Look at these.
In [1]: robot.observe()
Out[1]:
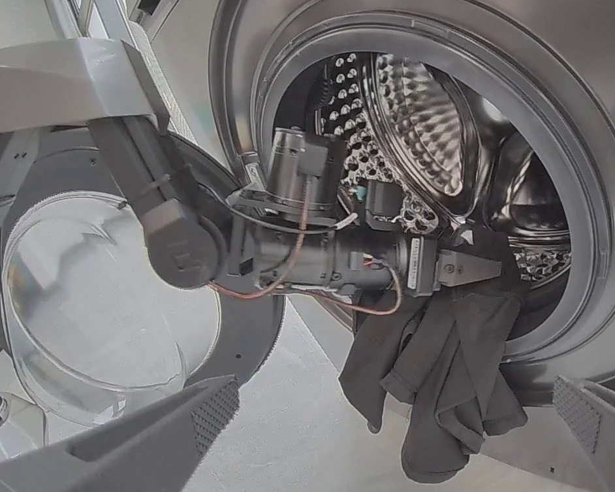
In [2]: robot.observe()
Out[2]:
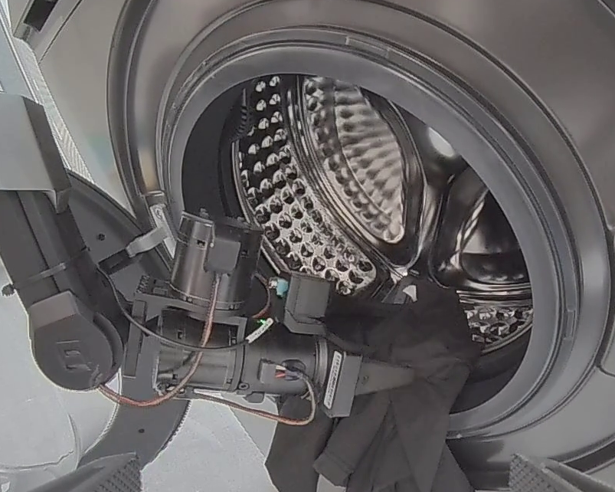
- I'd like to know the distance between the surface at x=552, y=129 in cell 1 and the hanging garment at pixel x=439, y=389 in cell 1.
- roughly 24.3 centimeters
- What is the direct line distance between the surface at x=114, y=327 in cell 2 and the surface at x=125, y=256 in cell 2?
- Best guess: 14.9 centimeters.
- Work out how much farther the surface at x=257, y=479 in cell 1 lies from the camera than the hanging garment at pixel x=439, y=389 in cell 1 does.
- The surface at x=257, y=479 in cell 1 is 34.8 centimeters farther back.
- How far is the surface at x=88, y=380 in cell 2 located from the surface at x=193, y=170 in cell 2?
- Straight line: 18.0 centimeters.
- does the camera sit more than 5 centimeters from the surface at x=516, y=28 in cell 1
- Yes.
